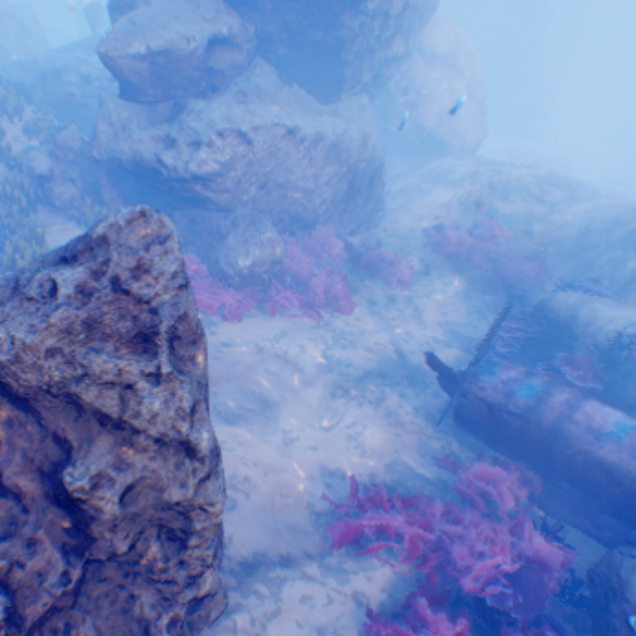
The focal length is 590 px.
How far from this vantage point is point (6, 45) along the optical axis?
86.5 feet

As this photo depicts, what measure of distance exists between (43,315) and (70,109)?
16.7 meters

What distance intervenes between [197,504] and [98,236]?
2436mm

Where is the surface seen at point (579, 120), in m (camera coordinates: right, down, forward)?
(32.88, -24.94, 79.68)

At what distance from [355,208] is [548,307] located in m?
5.80

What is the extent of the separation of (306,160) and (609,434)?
8.48 meters

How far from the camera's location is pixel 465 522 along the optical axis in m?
8.26

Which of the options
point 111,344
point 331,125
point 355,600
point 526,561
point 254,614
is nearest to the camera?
point 111,344

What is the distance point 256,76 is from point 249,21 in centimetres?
154

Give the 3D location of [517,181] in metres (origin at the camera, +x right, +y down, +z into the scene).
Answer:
(6.29, -4.34, 19.81)

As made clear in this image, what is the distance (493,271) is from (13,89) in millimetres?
14340

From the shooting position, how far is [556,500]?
31.4 feet

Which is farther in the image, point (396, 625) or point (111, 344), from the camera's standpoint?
point (396, 625)

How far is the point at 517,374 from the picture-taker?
9956 mm

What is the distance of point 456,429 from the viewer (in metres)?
11.0

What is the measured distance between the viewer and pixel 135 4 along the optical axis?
13.3m

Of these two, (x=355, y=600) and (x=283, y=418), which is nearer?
(x=355, y=600)

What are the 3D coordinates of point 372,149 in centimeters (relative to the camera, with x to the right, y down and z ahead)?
(139, -455, 1648)

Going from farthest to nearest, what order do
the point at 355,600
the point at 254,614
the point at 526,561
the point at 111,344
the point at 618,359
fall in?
the point at 618,359, the point at 526,561, the point at 355,600, the point at 254,614, the point at 111,344

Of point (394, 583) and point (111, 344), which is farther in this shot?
point (394, 583)

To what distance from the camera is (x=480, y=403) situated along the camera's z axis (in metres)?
9.97

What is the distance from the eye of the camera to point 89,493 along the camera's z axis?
438cm

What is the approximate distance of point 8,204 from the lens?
1373 centimetres
